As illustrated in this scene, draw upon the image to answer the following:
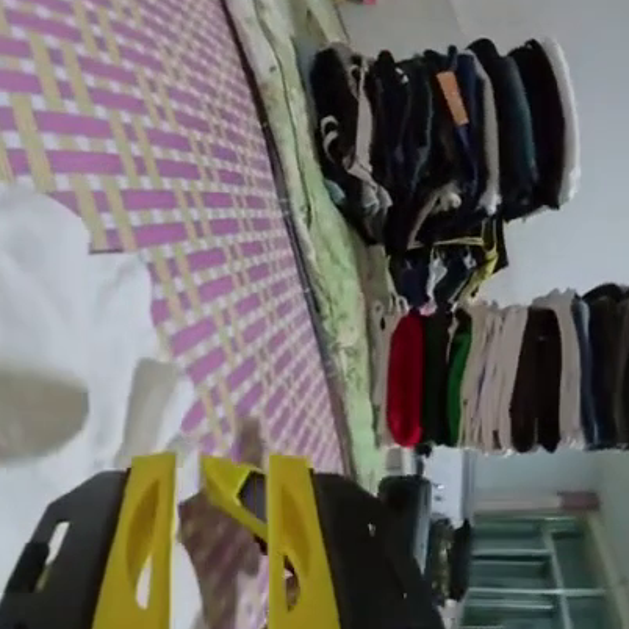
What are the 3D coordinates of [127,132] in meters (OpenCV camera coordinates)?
(-0.122, -0.135, 0.290)

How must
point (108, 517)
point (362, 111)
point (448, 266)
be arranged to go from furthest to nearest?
point (448, 266) → point (362, 111) → point (108, 517)

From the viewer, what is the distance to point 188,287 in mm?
327

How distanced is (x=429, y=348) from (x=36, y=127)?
25.86 inches

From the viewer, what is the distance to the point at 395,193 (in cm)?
74.9

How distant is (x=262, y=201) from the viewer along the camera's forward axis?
20.86 inches

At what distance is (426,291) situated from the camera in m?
1.32

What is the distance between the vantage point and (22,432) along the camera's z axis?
0.512 ft

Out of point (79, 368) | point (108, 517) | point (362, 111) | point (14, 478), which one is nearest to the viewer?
point (108, 517)

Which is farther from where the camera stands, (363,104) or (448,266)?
(448,266)

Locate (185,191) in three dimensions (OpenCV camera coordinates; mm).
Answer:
(-99, -103, 351)

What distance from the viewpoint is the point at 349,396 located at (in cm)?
66.6

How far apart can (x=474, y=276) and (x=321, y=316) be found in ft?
2.62

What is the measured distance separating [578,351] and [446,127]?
0.40 metres

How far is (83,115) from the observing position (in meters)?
0.25

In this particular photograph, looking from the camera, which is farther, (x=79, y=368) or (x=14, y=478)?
(x=79, y=368)

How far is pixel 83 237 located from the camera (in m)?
0.22

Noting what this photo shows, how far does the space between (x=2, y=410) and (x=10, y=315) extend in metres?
0.04

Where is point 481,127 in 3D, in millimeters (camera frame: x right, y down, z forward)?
(275, -318, 705)

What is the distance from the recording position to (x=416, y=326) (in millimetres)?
774

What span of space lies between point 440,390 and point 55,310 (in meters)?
0.64

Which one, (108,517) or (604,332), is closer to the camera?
(108,517)

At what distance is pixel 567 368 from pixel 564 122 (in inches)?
16.86
